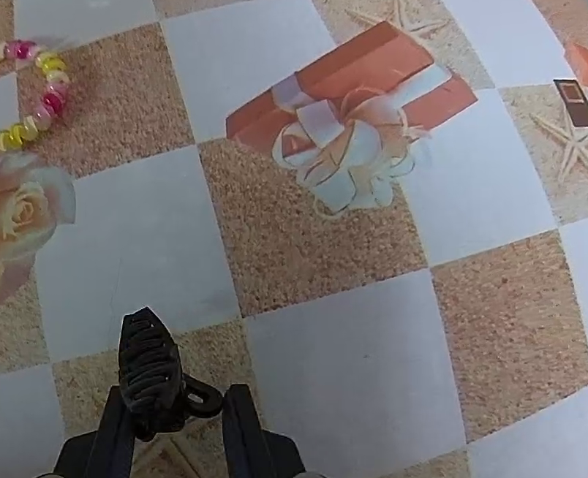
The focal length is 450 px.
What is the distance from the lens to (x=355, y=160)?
16.1 cm

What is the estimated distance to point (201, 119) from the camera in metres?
0.159

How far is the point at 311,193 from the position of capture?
0.509 feet

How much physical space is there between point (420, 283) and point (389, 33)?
0.349 ft

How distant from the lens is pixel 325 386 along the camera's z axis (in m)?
0.139

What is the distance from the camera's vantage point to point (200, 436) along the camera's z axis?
0.427ft

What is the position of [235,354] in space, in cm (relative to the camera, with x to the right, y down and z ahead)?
(-1.8, 3.6, 13.8)

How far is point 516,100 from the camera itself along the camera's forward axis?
0.178 m

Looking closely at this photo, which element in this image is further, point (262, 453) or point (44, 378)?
point (44, 378)

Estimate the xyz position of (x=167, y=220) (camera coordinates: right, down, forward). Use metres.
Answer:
(-0.042, -0.007, 0.148)

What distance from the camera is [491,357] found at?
14.7cm

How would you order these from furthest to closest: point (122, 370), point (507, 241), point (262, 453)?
point (507, 241)
point (122, 370)
point (262, 453)

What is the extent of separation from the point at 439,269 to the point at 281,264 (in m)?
0.056

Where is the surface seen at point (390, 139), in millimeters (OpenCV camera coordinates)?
(37, -37, 164)

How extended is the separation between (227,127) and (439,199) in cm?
8.1

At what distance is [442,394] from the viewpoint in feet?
0.465

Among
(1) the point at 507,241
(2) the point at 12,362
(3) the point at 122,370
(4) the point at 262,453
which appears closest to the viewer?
(4) the point at 262,453

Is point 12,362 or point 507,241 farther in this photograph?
point 507,241

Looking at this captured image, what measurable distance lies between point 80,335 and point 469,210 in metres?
0.145

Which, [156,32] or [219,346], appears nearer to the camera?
[219,346]

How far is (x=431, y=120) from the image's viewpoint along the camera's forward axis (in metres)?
0.169

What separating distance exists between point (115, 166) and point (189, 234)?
0.126 feet

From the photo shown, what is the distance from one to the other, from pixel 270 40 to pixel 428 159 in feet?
0.253
